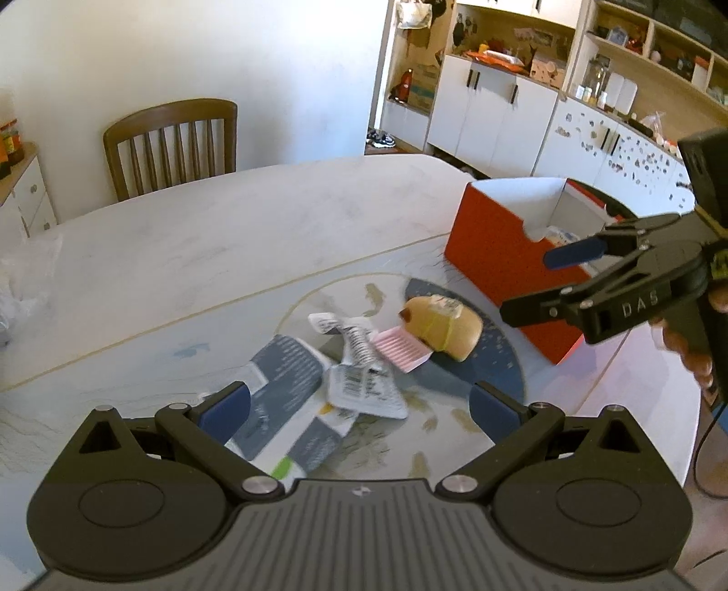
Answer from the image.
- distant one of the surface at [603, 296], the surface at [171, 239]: The surface at [171, 239].
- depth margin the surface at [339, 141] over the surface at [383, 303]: 95.3 cm.
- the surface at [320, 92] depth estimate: 110.7 cm.
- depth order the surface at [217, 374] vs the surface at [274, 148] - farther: The surface at [274, 148].
